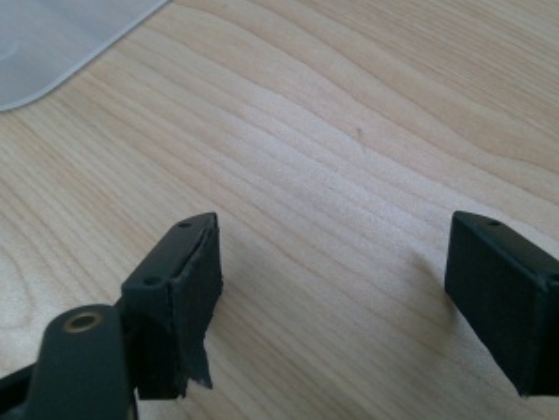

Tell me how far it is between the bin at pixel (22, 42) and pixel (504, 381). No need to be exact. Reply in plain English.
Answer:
Looks like 0.19 m.
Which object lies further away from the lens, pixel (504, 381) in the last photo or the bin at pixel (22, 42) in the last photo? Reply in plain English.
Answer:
The bin at pixel (22, 42) in the last photo, I'd say.
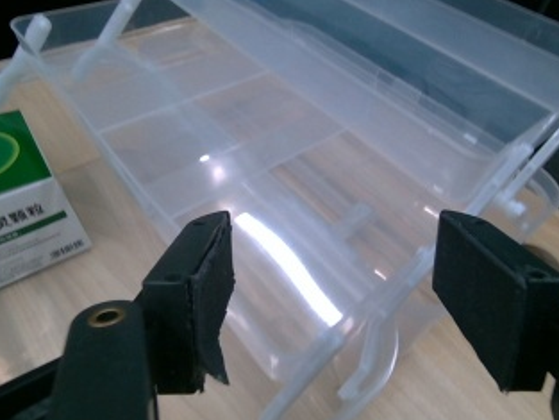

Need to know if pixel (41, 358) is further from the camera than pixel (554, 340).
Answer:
yes
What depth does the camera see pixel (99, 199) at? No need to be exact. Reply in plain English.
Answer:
The depth is 0.34 m.
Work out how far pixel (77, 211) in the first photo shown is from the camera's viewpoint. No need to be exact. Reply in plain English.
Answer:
The depth is 0.12 m.
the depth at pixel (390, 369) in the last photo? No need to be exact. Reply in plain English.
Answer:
It's about 0.25 m away.
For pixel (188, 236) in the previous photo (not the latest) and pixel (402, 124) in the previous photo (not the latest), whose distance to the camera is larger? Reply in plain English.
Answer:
Pixel (402, 124) in the previous photo (not the latest) is the more distant one.
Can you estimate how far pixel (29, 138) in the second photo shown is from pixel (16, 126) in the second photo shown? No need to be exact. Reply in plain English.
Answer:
approx 0.02 m
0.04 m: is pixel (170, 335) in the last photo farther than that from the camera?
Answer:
yes
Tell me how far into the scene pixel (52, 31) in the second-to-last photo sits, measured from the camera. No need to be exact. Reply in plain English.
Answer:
The depth is 0.15 m.
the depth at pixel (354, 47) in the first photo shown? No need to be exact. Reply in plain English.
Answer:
Looks like 0.14 m.
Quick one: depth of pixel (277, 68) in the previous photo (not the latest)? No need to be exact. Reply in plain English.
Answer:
Roughly 0.14 m from the viewpoint.
